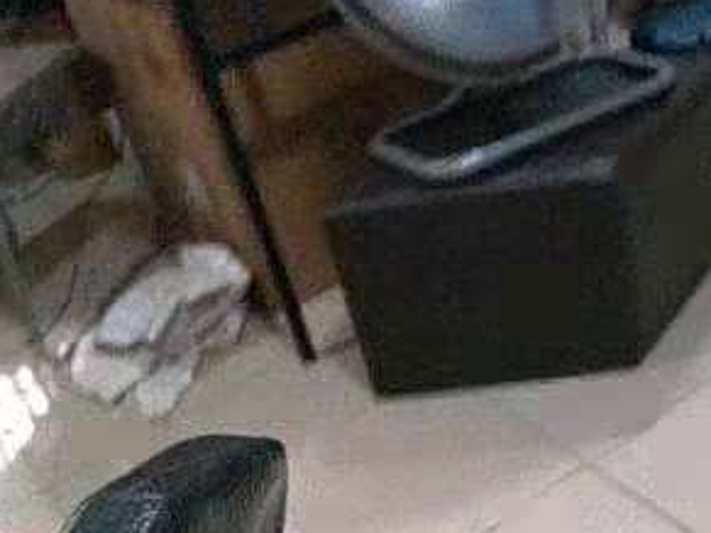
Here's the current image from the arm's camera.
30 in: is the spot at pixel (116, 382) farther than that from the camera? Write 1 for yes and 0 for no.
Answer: 1
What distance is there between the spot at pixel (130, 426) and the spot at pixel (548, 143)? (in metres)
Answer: 0.700 m
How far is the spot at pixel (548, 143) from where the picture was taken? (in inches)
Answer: 47.1 in
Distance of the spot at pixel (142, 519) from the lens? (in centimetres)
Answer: 7.7 cm
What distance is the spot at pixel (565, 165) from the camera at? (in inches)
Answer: 45.1 in
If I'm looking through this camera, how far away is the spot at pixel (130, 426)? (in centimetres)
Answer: 143.6 cm
